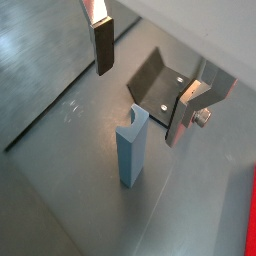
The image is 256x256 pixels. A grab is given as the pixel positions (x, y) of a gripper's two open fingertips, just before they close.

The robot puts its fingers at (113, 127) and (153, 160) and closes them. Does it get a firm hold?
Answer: Yes

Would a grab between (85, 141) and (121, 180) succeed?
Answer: No

